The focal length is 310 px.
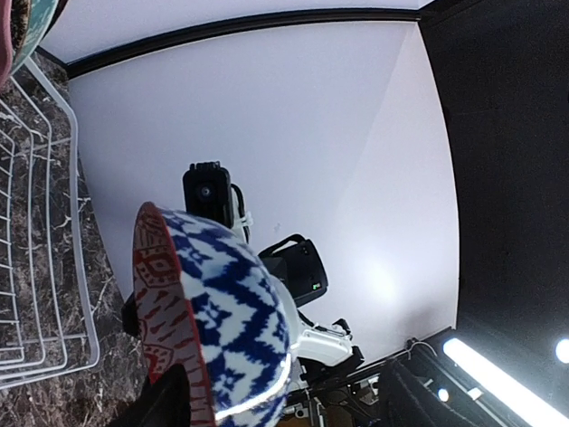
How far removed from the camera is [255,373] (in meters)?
0.077

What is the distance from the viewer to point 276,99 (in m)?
0.700

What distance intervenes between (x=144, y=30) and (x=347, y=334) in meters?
0.756

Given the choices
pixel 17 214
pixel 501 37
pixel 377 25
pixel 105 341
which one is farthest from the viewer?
pixel 501 37

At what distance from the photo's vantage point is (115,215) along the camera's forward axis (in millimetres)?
655

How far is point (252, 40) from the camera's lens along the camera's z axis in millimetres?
666

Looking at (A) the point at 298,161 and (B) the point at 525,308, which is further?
(B) the point at 525,308

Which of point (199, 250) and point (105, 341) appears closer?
point (199, 250)

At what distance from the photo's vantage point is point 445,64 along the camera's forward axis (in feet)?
8.965

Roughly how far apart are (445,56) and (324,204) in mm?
2986

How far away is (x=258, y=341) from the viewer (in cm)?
8.1

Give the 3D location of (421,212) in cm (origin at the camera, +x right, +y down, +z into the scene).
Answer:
(39.0, -0.4, 83.0)

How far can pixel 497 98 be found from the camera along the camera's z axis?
2196 mm

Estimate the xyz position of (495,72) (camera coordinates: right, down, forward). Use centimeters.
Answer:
(187.3, -123.9, 211.6)

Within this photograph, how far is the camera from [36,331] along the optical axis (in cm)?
28.6

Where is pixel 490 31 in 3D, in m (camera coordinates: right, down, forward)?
(1.824, -1.596, 1.983)

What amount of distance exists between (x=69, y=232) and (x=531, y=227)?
118.45 inches

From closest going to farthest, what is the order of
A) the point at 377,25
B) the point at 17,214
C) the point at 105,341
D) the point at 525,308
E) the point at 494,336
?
1. the point at 17,214
2. the point at 105,341
3. the point at 377,25
4. the point at 525,308
5. the point at 494,336

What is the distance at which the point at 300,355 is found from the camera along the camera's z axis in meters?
0.425

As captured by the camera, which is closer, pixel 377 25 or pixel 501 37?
pixel 377 25

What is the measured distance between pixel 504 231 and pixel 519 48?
1654mm

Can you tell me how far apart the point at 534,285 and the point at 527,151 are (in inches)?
45.86

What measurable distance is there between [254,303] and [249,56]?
711mm
